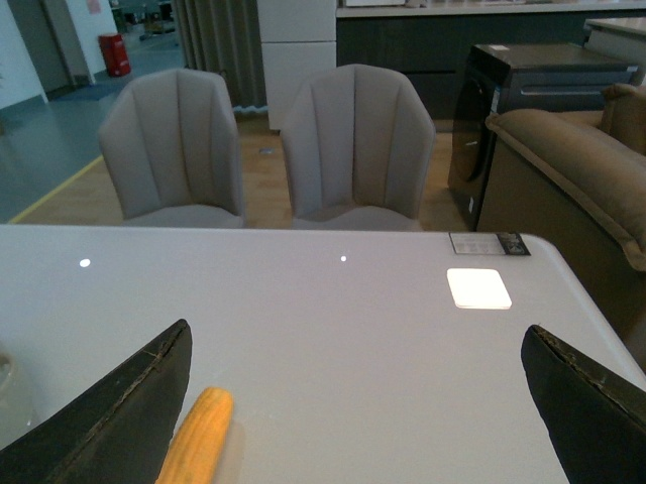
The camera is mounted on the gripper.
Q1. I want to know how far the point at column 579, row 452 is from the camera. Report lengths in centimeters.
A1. I'd say 8.1cm.

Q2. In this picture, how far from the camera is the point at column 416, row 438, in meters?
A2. Depth: 0.444m.

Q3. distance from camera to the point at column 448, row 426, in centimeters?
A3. 45.6cm or so.

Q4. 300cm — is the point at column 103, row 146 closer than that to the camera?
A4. Yep

